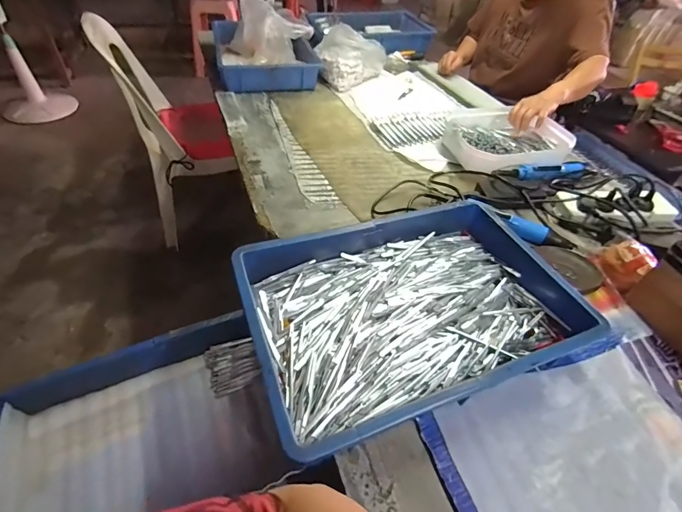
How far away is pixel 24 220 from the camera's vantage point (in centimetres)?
165.2

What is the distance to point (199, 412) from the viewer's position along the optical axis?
59.6 centimetres

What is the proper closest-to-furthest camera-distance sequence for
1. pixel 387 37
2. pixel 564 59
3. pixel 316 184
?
pixel 316 184 < pixel 564 59 < pixel 387 37

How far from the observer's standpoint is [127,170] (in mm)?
1898

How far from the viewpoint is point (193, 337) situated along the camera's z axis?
2.058ft

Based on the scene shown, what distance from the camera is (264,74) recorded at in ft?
3.495

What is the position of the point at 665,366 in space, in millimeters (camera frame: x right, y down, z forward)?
(466, 157, 530)

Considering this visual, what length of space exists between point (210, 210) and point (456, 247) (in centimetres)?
126.0

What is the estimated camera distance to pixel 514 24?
118.2cm

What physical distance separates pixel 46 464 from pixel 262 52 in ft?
3.964

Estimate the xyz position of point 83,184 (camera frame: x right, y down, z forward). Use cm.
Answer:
(-126.8, -35.4, 181.2)

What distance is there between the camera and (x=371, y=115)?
1.006 metres

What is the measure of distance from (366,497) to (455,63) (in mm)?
1293

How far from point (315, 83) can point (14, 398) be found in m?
1.023

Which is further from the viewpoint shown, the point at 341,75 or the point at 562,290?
the point at 341,75

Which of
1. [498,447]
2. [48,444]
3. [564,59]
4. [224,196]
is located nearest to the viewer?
[498,447]

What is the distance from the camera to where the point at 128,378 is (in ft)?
1.985

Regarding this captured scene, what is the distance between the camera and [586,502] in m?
0.404

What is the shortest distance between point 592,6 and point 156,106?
1.444 metres

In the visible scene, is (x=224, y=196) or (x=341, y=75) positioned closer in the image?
(x=341, y=75)

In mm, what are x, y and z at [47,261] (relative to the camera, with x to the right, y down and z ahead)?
(-1135, 21, 1433)

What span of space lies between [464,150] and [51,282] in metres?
1.495

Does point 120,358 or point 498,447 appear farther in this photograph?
point 120,358
